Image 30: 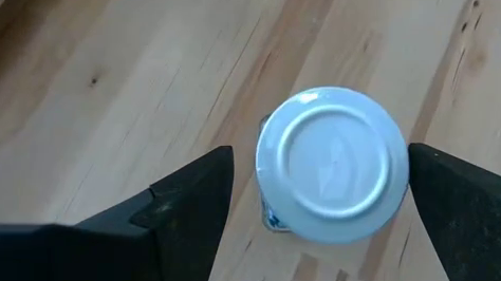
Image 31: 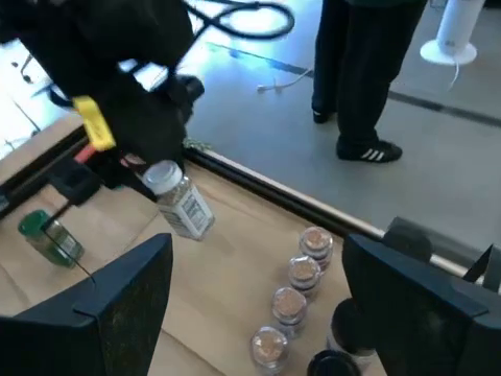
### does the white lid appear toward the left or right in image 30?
right

